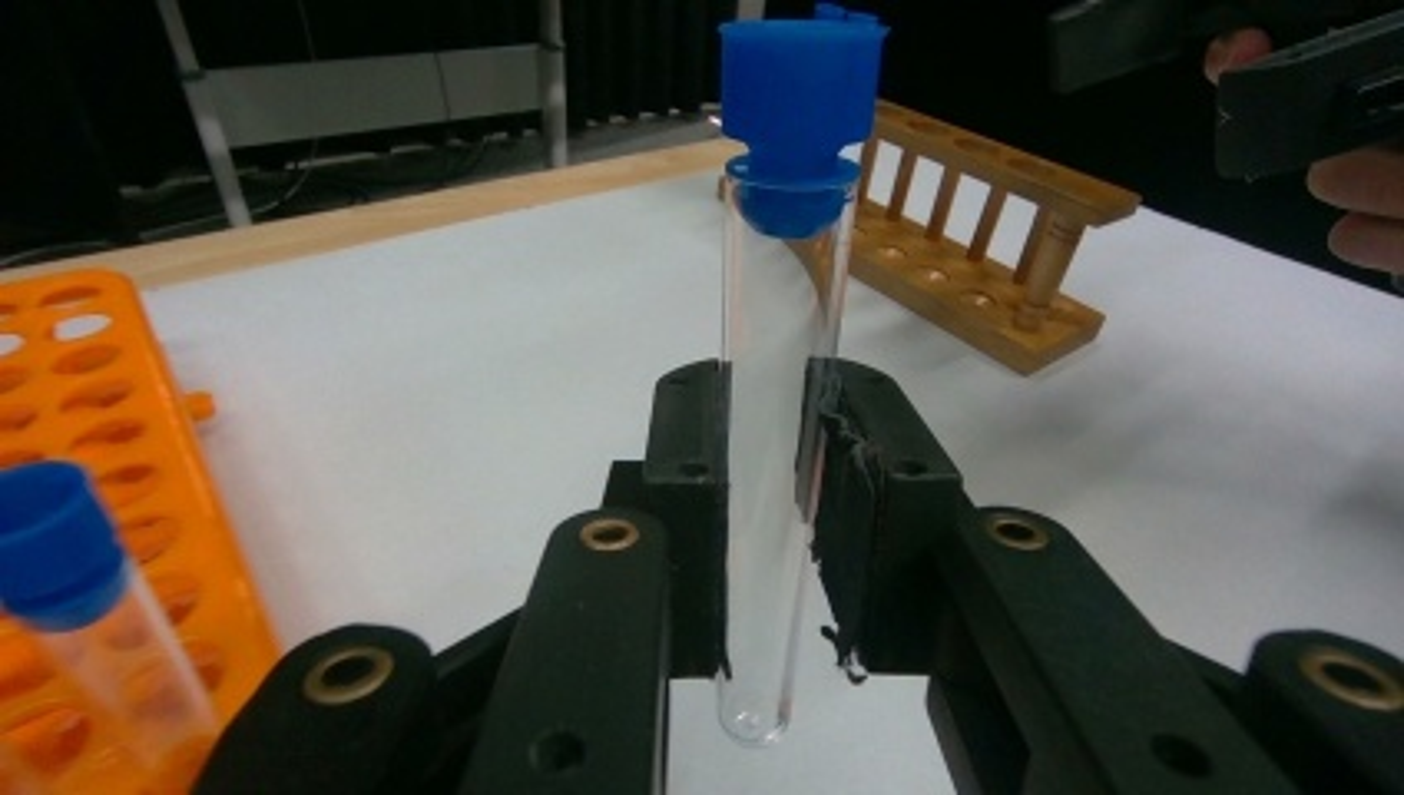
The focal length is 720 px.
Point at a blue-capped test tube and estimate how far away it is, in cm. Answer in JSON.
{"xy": [796, 64], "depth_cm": 6.0}
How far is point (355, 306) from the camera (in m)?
0.35
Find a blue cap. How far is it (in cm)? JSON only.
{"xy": [61, 554], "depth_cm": 9.2}
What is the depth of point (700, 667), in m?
0.09
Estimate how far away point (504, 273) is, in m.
0.38
